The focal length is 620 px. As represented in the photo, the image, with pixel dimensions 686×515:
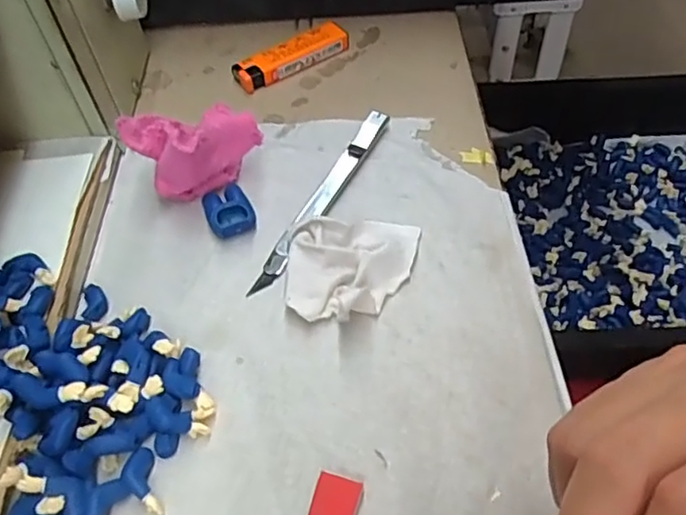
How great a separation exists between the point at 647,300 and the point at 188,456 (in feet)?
1.40

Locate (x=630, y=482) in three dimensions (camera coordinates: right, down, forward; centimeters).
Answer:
(6.3, 4.9, 13.7)

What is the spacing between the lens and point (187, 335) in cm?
29.4

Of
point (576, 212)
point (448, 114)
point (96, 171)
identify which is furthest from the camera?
point (576, 212)

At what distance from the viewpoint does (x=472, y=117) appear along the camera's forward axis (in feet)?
1.24

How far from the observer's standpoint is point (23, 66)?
31.9 cm

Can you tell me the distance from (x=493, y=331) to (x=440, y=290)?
3.3 cm

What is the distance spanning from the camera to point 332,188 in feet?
1.13

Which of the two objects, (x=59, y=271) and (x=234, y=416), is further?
(x=59, y=271)

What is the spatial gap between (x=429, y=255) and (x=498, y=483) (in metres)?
0.12

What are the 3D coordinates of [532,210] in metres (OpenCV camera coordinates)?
(0.192, -0.048, 0.630)

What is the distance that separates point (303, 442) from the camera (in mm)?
259

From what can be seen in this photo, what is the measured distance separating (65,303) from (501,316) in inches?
8.13

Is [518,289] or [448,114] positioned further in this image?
[448,114]

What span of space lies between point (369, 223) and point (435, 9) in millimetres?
207

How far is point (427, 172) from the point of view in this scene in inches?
13.83

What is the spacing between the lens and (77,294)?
0.31 m

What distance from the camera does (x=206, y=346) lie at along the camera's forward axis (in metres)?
0.29

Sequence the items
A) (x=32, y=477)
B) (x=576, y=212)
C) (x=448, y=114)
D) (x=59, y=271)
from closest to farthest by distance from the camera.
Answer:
1. (x=32, y=477)
2. (x=59, y=271)
3. (x=448, y=114)
4. (x=576, y=212)

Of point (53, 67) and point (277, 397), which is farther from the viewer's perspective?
point (53, 67)

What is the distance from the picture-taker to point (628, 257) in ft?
1.92

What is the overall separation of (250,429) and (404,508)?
0.07 meters

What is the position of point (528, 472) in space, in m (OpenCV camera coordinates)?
(0.074, 0.085, 0.247)
